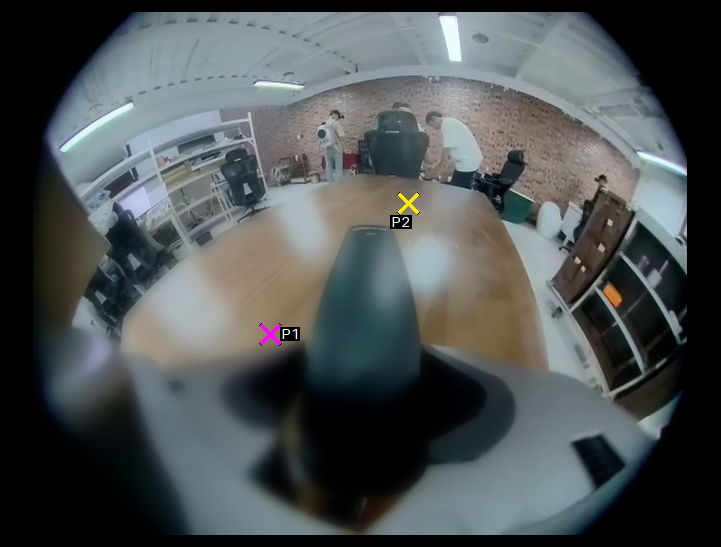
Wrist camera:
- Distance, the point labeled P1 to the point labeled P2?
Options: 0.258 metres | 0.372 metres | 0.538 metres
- 0.372 metres
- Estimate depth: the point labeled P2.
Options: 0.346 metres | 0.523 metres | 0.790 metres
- 0.346 metres
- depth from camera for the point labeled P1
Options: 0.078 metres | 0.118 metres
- 0.118 metres
